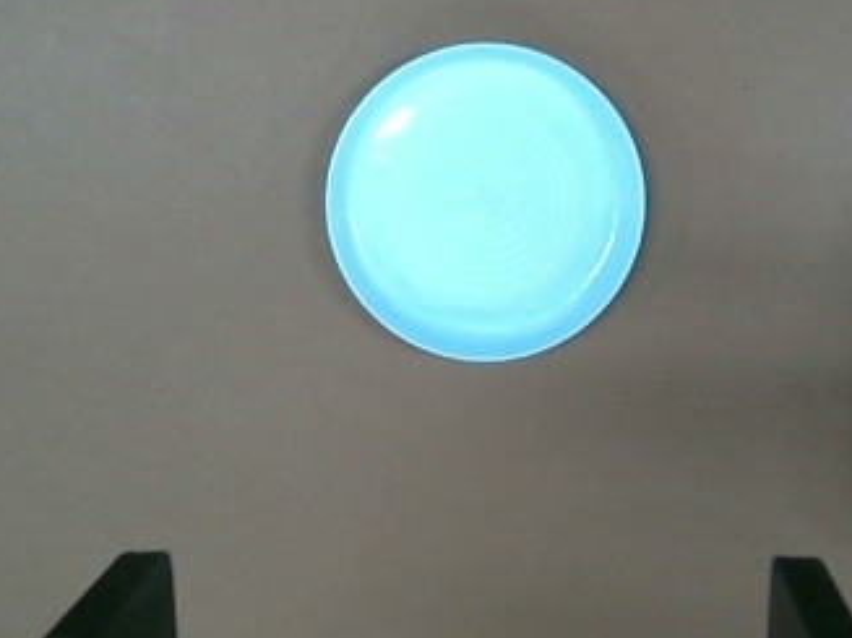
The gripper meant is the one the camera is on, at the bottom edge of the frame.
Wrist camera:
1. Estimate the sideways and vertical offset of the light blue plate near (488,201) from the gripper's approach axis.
0.018 m left, then 0.041 m up
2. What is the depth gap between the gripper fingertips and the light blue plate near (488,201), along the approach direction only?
approximately 0.444 m
